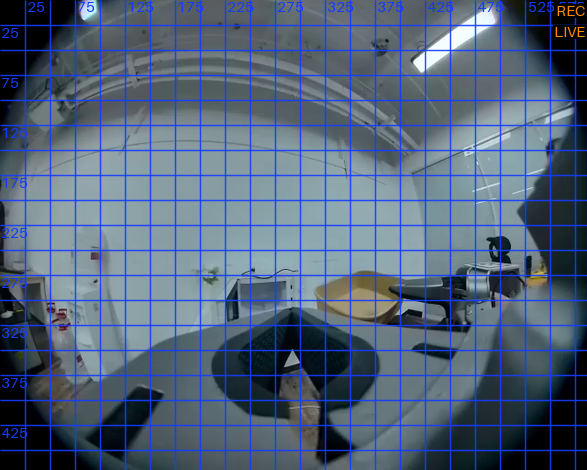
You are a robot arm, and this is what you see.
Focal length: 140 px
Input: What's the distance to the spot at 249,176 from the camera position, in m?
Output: 1.25
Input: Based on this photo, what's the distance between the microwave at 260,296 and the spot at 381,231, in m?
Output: 1.86
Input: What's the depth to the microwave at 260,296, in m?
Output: 0.88
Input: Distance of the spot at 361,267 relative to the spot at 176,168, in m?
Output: 2.27
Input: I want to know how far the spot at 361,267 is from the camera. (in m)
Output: 1.59
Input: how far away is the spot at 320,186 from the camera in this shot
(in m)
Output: 1.55
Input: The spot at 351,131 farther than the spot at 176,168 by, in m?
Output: 1.06
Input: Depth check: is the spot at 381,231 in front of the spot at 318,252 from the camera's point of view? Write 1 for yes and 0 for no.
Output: 0
